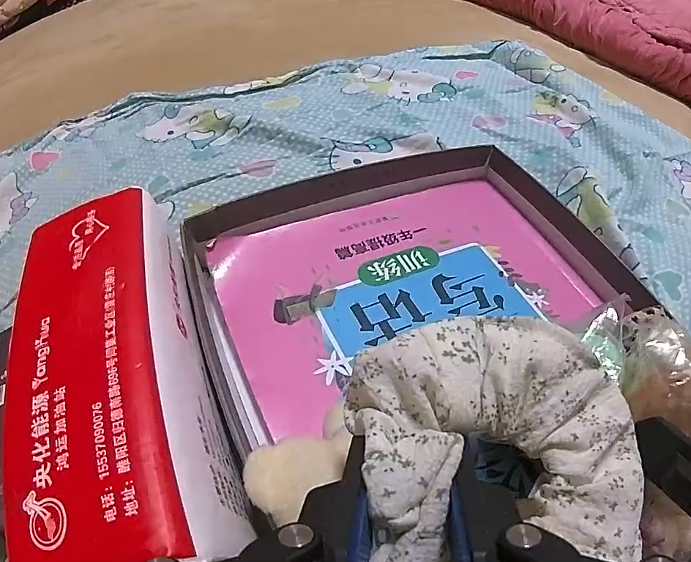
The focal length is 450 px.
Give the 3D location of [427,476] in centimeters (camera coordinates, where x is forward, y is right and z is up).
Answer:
(9.5, 1.8, -4.5)

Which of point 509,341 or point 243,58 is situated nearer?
point 509,341

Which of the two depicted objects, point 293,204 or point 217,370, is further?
point 293,204

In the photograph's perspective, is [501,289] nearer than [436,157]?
Yes

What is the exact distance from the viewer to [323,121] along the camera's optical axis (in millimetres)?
403

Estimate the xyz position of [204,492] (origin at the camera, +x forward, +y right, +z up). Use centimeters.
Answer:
(11.7, -4.3, -6.0)

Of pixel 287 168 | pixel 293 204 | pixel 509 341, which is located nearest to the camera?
pixel 509 341

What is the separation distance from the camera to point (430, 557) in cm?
8.9

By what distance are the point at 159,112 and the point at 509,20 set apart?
0.627 meters

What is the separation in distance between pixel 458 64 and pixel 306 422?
1.598 feet

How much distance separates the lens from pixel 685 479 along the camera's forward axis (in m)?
0.095

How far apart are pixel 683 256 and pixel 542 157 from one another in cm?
14.3

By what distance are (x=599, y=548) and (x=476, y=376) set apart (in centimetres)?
6.1

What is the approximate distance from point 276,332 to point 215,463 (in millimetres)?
100

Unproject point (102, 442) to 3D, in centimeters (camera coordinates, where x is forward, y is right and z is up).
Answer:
(11.4, -7.4, -4.4)

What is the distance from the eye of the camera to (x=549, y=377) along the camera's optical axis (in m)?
0.116

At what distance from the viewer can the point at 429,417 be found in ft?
0.361

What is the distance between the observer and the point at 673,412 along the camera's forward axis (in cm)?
11.4

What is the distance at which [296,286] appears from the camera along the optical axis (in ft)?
0.833

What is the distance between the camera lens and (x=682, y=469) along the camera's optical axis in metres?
0.098

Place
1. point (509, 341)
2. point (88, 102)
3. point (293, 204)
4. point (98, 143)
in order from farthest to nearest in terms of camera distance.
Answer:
point (88, 102), point (98, 143), point (293, 204), point (509, 341)

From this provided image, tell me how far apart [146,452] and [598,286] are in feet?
0.856

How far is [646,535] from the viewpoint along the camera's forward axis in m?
0.115
